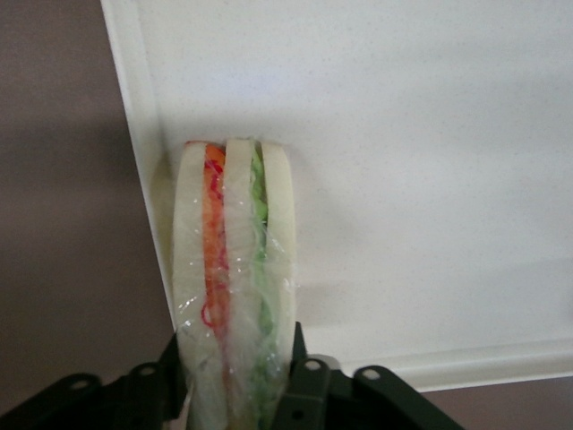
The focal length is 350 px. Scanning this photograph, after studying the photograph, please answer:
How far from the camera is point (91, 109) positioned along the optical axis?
6.40 inches

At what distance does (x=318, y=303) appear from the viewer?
20.1 cm

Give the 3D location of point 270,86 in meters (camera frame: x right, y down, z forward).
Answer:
(-0.009, -0.062, 0.162)

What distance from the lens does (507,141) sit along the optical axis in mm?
178

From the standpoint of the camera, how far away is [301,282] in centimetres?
19.6

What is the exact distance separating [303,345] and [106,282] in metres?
0.123

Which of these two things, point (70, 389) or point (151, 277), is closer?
point (70, 389)

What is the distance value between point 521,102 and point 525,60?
1.9 centimetres

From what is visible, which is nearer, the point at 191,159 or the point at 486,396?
the point at 191,159

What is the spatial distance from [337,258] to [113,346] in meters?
0.142

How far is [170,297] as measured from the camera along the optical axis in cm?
19.0

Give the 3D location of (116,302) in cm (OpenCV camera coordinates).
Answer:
(-9.8, 4.7, 19.6)

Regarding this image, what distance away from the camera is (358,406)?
0.337 ft

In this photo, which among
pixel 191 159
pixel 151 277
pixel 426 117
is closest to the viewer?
pixel 191 159

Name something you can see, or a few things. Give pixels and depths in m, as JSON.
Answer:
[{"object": "tray", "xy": [403, 134], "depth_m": 0.174}, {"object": "sandwich", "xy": [235, 270], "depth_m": 0.122}]

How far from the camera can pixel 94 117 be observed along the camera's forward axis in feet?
0.538

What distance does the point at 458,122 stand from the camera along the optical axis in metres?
0.173

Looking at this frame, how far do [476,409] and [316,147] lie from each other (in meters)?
0.213
